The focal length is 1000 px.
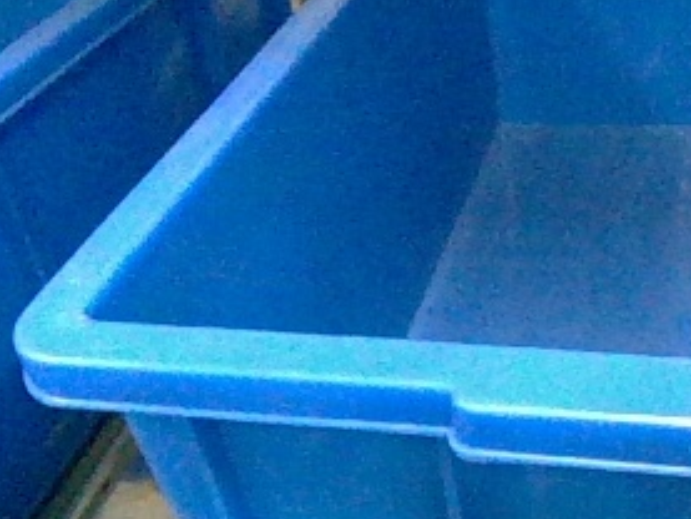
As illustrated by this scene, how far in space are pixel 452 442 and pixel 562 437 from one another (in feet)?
0.079

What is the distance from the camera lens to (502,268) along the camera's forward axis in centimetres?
55.8

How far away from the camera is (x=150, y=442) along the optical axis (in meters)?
0.258

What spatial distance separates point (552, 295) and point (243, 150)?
0.246m

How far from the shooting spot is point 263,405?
0.222m

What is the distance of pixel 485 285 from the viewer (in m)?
0.548

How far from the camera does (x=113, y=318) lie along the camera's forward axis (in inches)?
10.43

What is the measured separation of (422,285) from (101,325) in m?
0.288

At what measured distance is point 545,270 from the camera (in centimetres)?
54.9

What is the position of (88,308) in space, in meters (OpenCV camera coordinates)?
(-0.061, 0.013, 0.255)

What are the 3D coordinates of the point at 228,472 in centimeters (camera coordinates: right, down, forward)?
(-3.0, 5.5, 25.7)

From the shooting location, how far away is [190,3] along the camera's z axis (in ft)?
1.844

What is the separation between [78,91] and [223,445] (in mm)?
251

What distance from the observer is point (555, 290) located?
1.747 ft

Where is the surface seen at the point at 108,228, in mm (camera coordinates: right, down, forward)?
(-63, -7, 287)

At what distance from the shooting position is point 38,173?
1.417ft
